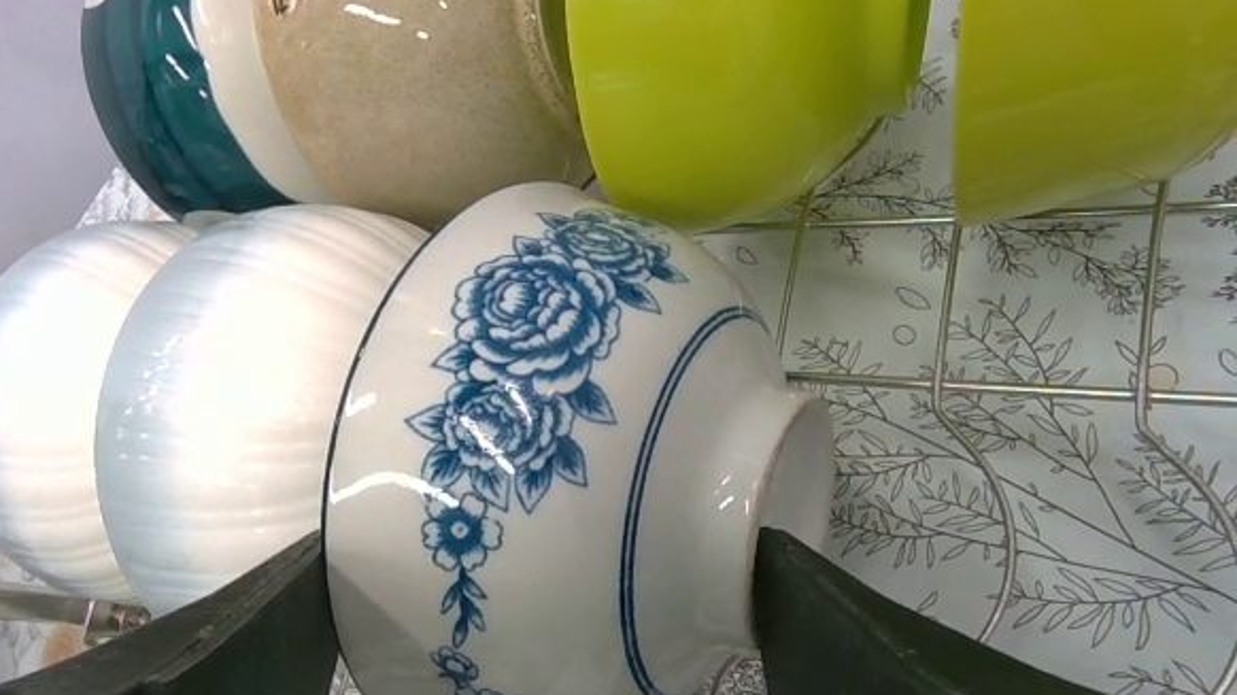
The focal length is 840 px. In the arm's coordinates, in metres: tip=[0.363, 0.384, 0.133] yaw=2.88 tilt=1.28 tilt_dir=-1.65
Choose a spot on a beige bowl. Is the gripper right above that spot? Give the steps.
Beige bowl: pixel (421, 92)
Spot straight below the gripper: (549, 550)
Error right in the picture ≈ -0.031 m
Error up in the picture ≈ 0.113 m
Picture right, in the arm's axes = (cos(yaw), sin(yaw)) = (cos(2.88), sin(2.88)) = (-0.966, 0.259)
Picture up, in the arm's axes = (-sin(yaw), cos(yaw)) = (-0.259, -0.966)
Move = error right × picture right + error up × picture up = -0.031 × (-0.966, 0.259) + 0.113 × (-0.259, -0.966) = (0.001, -0.117) m
Target = tip + move = (0.363, 0.384) + (0.001, -0.117) = (0.364, 0.267) m
Distance to move = √(0.001² + (-0.117)²) = 0.117 m
Lined up (within 0.02 m)? 0.117 ≥ 0.02, so no
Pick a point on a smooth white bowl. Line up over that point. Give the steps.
Smooth white bowl: pixel (35, 347)
Spot straight below the gripper: (549, 550)
Error right in the picture ≈ -0.129 m
Error up in the picture ≈ 0.060 m
Picture right, in the arm's axes = (cos(yaw), sin(yaw)) = (cos(2.88), sin(2.88)) = (-0.966, 0.259)
Picture up, in the arm's axes = (-sin(yaw), cos(yaw)) = (-0.259, -0.966)
Move = error right × picture right + error up × picture up = -0.129 × (-0.966, 0.259) + 0.060 × (-0.259, -0.966) = (0.109, -0.091) m
Target = tip + move = (0.363, 0.384) + (0.109, -0.091) = (0.472, 0.293) m
Distance to move = √(0.109² + (-0.091)²) = 0.142 m
Lined up already (within 0.02 m)? 0.142 ≥ 0.02, so no
